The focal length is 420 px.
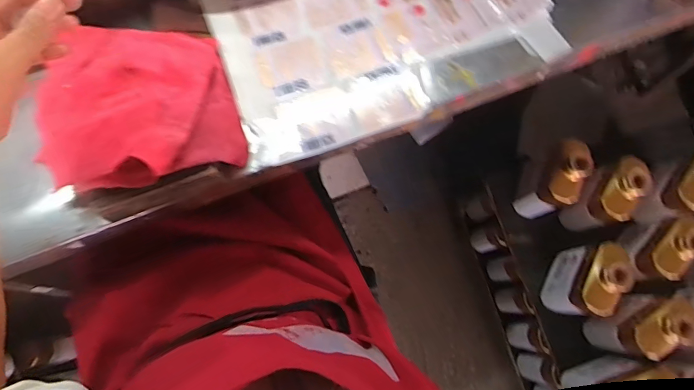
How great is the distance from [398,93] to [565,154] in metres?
0.354

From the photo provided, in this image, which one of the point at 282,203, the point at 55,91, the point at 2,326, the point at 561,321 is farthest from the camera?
the point at 561,321

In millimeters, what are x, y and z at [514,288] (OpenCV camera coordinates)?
(357, 198, 895)

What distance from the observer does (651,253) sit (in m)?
0.690

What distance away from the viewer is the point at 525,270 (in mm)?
800

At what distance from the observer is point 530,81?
0.523 metres

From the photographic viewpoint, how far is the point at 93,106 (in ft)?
1.313

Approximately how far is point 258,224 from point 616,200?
57.8cm

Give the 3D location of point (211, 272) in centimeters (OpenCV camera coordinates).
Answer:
(-16.7, 9.6, 51.8)

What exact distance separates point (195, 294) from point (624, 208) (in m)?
0.665

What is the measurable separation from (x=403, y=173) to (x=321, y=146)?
629mm

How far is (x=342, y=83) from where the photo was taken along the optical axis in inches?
19.08

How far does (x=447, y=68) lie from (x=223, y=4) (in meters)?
0.281

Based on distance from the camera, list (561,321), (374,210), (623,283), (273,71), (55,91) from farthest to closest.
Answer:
(374,210), (561,321), (623,283), (273,71), (55,91)

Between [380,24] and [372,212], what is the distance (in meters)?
0.625

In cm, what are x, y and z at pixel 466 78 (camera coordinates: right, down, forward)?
(13.9, -13.6, 49.0)

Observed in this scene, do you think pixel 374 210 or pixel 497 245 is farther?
pixel 374 210

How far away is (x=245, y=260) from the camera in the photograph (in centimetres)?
53.2

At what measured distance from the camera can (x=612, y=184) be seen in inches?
27.86

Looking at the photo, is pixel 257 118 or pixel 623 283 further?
pixel 623 283

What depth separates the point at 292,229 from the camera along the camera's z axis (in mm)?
539

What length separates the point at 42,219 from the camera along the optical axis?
432mm

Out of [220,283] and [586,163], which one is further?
[586,163]
